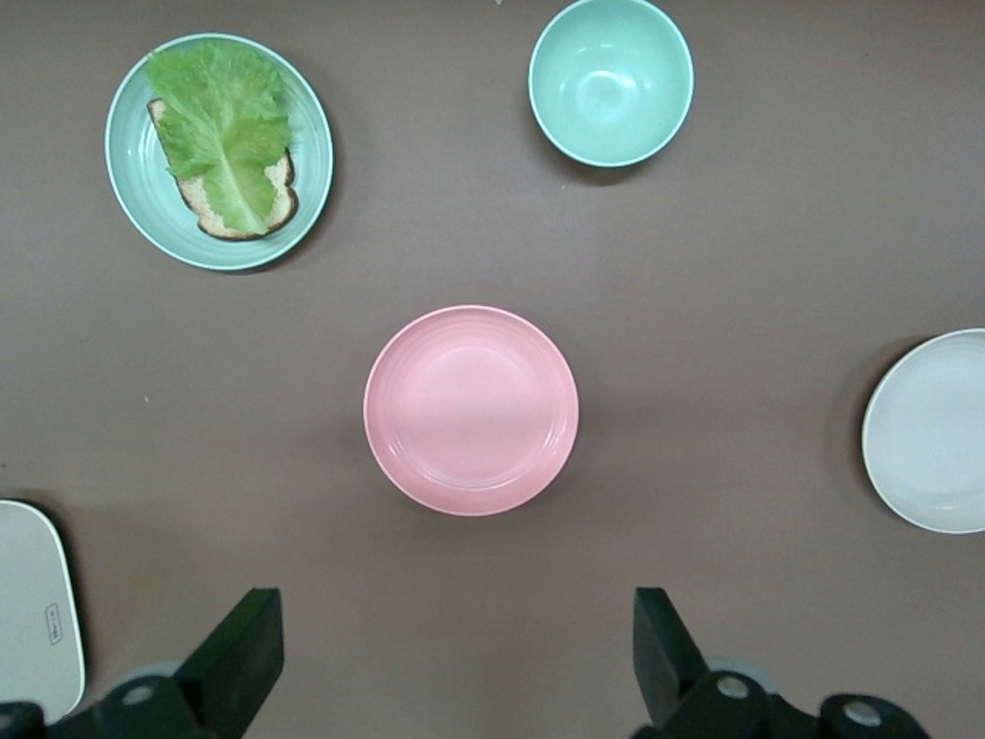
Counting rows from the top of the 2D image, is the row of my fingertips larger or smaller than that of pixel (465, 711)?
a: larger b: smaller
b

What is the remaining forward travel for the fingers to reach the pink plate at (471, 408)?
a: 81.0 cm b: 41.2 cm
b

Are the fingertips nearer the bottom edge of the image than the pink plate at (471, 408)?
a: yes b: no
a

